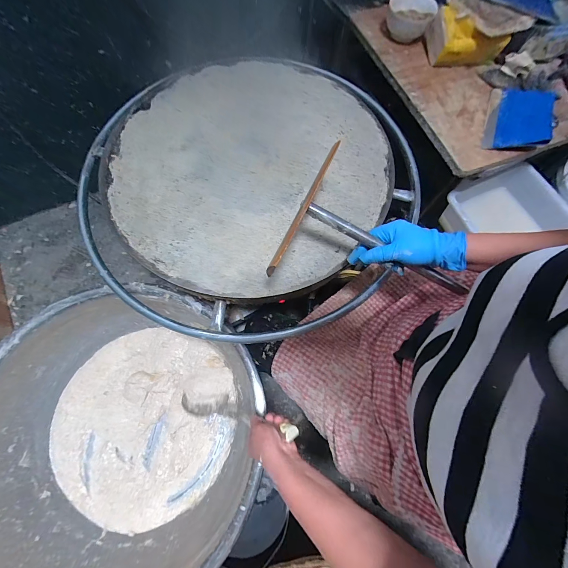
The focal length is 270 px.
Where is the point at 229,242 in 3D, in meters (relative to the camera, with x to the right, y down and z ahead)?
(-0.099, -0.075, 0.496)

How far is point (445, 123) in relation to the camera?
2.014ft

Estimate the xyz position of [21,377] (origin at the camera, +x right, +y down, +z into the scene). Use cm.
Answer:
(-59.6, 21.1, 62.1)

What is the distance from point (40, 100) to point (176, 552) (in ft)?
4.145

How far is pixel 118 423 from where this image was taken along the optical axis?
67.7 centimetres

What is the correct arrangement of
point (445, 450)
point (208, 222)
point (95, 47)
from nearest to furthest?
point (445, 450)
point (208, 222)
point (95, 47)

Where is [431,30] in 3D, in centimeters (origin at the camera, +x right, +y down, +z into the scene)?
(35.4, -60.9, 65.6)

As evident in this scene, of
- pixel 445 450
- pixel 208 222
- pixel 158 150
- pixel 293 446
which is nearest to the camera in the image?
pixel 445 450

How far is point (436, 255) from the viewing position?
15.27 inches

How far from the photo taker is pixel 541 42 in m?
0.638

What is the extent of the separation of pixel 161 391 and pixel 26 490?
31.6 cm

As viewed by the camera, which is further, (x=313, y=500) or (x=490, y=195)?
(x=490, y=195)

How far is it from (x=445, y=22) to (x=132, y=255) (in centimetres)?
81.9

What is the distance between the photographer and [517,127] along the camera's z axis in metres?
0.599

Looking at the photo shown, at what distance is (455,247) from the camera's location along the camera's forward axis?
379 mm

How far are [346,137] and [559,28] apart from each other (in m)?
0.567

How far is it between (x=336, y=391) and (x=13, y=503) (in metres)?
0.707

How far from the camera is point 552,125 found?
595 mm

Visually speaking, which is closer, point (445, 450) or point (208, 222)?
point (445, 450)

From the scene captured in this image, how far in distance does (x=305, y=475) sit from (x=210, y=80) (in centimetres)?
78.9

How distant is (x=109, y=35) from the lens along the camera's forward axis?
78.8cm

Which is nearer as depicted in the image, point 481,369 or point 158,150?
point 481,369

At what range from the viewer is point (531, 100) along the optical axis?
24.36 inches
